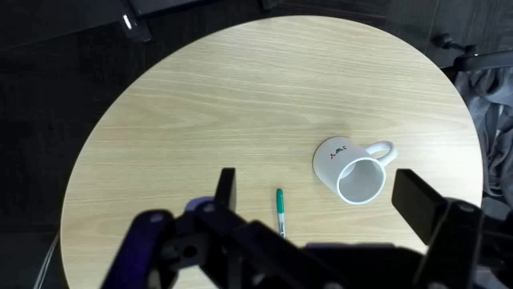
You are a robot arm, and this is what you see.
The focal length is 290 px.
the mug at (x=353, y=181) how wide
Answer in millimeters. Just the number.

125

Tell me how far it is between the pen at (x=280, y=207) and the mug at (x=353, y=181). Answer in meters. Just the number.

0.150

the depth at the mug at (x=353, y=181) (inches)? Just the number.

22.3

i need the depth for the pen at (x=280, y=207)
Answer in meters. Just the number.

0.583

